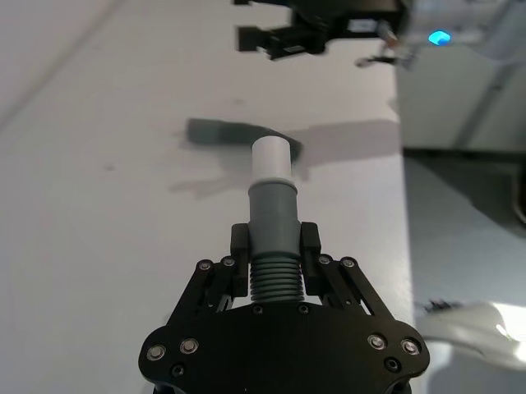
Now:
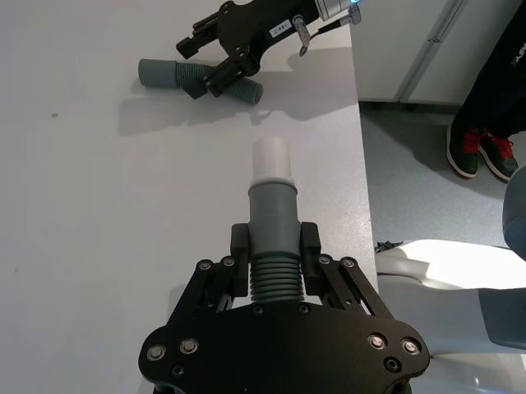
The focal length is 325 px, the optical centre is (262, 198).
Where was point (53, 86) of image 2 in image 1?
[112, 141]
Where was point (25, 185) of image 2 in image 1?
[74, 233]
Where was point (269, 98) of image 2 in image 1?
[312, 154]
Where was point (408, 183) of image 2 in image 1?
[468, 237]
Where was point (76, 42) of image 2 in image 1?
[136, 101]
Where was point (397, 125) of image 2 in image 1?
[454, 173]
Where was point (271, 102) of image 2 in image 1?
[315, 157]
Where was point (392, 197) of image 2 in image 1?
[449, 251]
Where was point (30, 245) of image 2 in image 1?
[70, 293]
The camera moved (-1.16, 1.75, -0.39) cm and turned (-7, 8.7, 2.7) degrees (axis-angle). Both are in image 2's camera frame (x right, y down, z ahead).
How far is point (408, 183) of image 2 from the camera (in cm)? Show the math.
In image 1: (468, 237)
Lens distortion: small
Without the rotation = (468, 237) rotated by (7, -8.7, -2.7) degrees = (404, 188)
Disparity in y = 188 - 183 = 5 px, too small to triangulate
Estimated depth ≈ 117.2 cm
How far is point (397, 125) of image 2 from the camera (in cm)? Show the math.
In image 1: (454, 173)
Lens distortion: small
Without the rotation = (454, 173) rotated by (7, -8.7, -2.7) degrees = (393, 128)
Disparity in x = 393 - 397 = -4 px, too small to triangulate
Estimated depth ≈ 131.6 cm
